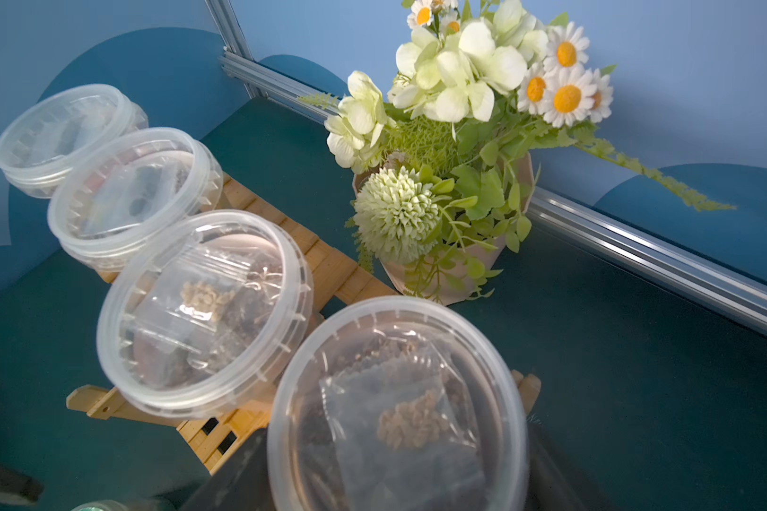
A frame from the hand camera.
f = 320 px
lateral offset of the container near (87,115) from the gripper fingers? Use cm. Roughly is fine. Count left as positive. 17
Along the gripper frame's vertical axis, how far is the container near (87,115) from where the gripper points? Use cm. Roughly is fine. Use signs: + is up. 8
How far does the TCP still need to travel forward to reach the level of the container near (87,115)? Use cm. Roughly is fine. 13
